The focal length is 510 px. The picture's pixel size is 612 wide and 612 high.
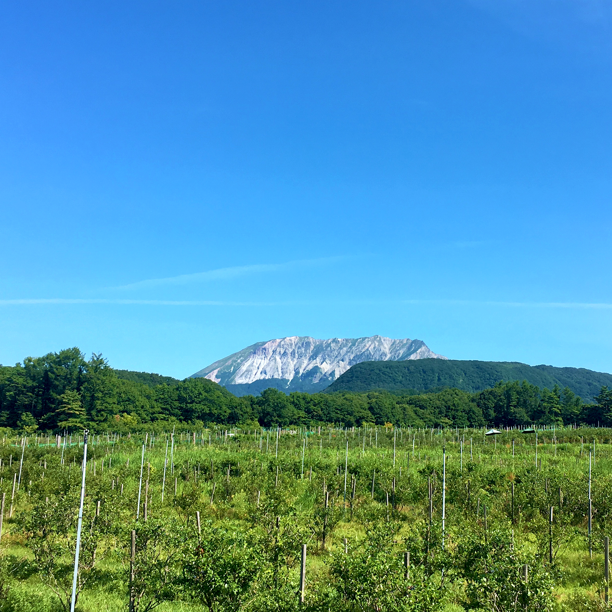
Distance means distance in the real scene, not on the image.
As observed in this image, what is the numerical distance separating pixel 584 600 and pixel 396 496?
2350 cm

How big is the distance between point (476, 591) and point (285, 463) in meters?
38.1

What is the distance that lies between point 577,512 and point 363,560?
89.4ft

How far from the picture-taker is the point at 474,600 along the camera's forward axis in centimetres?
1439

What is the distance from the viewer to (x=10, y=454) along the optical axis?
52250mm

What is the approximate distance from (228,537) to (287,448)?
55.3m

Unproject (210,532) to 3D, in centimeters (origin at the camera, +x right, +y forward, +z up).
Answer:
(-322, 1731, -767)

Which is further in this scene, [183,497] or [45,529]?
[183,497]

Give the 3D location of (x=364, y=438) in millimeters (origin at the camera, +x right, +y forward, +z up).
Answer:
(8221, 71938, -18607)

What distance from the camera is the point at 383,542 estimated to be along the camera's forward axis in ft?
68.9

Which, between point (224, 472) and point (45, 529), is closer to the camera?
point (45, 529)

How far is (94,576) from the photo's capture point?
22469 millimetres

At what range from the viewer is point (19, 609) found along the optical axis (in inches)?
714

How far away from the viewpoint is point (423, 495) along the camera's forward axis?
40.2m

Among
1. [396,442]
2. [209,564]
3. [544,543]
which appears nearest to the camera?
[209,564]

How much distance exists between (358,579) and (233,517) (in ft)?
79.9

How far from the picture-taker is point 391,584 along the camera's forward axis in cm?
1382

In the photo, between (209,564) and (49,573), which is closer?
(209,564)

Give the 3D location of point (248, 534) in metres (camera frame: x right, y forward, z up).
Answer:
(-2.00, 17.86, -7.97)

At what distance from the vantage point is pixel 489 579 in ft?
46.5

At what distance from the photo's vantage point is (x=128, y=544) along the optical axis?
73.4 ft

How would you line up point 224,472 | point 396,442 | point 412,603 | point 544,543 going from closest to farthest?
1. point 412,603
2. point 544,543
3. point 224,472
4. point 396,442

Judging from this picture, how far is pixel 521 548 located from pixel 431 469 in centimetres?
2602
